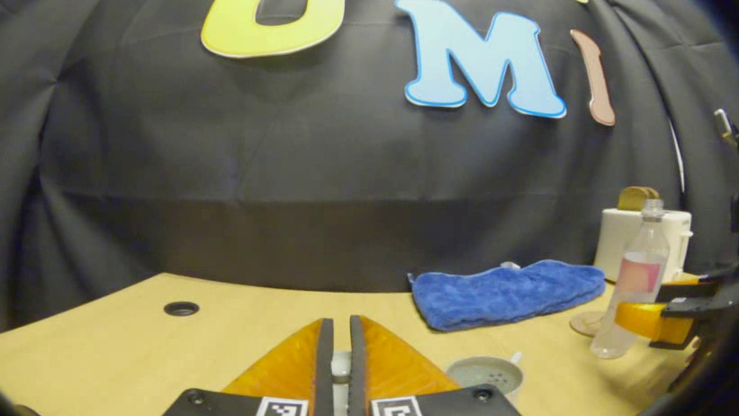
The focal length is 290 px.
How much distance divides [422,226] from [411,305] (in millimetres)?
164

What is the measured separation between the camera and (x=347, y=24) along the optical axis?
478mm

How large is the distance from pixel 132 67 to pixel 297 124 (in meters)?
0.449

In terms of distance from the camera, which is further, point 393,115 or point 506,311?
point 393,115

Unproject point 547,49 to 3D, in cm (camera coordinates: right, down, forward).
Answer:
(46.5, -43.4, 51.1)

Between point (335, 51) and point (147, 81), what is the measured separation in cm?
41.5

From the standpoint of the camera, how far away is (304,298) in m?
0.483

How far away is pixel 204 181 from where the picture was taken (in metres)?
0.465

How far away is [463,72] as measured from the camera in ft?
1.652

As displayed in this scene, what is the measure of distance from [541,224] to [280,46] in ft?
2.235

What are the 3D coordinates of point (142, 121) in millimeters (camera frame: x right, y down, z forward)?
(-462, -199, 429)

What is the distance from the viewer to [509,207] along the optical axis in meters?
0.538

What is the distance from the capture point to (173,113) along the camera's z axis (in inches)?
17.29

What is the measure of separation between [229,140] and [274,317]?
1.166ft

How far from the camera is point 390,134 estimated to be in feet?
1.639

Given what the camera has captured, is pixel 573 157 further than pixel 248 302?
Yes

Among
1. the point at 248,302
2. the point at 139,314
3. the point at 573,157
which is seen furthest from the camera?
the point at 573,157

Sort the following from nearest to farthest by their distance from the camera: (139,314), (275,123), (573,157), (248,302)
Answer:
(139,314) < (248,302) < (275,123) < (573,157)

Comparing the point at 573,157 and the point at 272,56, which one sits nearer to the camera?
the point at 272,56

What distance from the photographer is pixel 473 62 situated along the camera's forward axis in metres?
0.503

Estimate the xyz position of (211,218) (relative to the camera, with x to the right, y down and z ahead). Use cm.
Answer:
(-29.4, 2.5, 47.8)

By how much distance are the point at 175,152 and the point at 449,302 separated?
570mm

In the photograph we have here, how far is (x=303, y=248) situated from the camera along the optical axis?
0.510 metres
